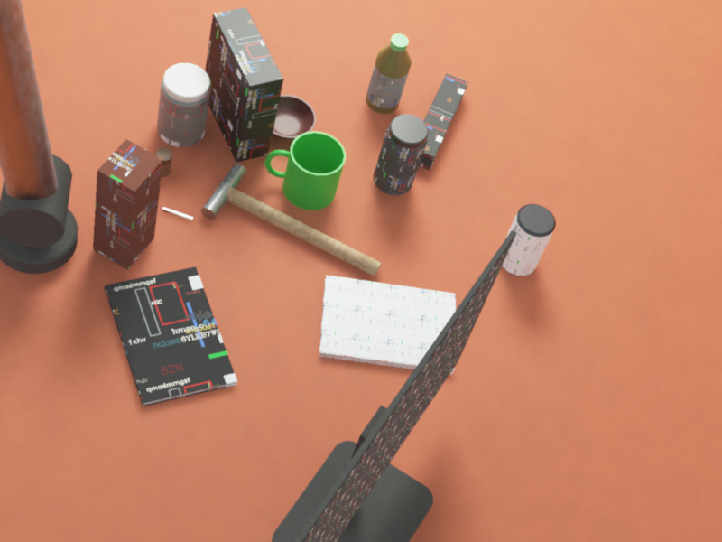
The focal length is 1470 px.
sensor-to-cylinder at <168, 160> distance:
2.4 m
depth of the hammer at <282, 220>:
2.4 m
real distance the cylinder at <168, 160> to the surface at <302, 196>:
0.2 m
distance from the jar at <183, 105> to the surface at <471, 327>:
0.6 m
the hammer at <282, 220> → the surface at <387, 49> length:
0.4 m
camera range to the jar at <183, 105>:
2.4 m
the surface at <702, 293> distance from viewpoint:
2.5 m
